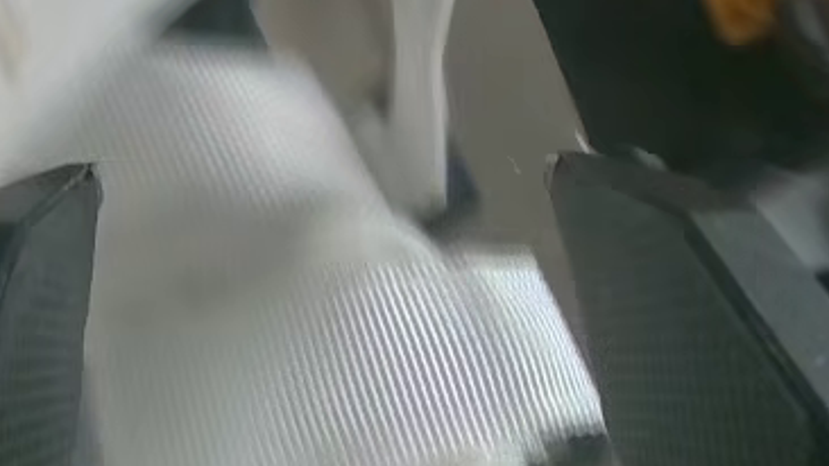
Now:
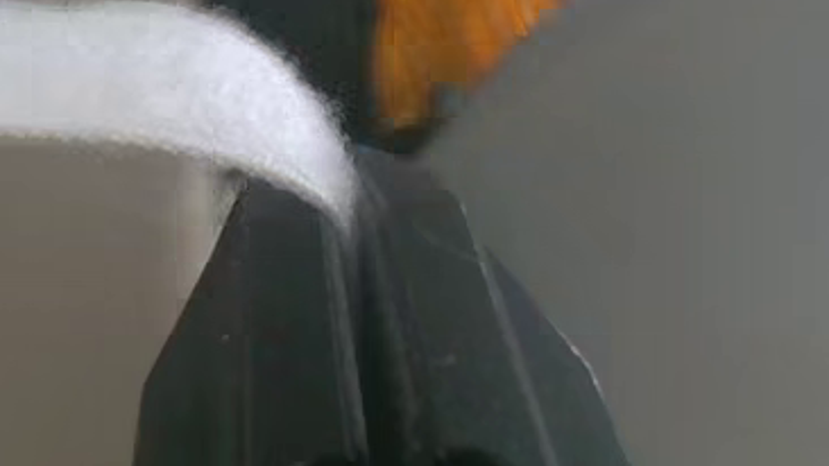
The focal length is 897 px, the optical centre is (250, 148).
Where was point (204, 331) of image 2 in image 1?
on the gripper
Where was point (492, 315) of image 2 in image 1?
on the gripper
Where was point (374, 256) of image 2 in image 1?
on the gripper
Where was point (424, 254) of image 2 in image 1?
on the gripper
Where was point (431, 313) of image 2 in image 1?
on the gripper
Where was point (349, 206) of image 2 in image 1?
moved
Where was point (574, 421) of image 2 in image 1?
on the gripper
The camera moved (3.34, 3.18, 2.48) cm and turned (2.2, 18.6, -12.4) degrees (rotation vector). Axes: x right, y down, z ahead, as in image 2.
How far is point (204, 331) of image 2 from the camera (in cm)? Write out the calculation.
In image 1: it moves with the camera, so can't triangulate
Depth ~ 6.5 cm
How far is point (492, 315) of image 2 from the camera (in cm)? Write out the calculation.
In image 1: it moves with the camera, so can't triangulate
Depth ~ 6.4 cm
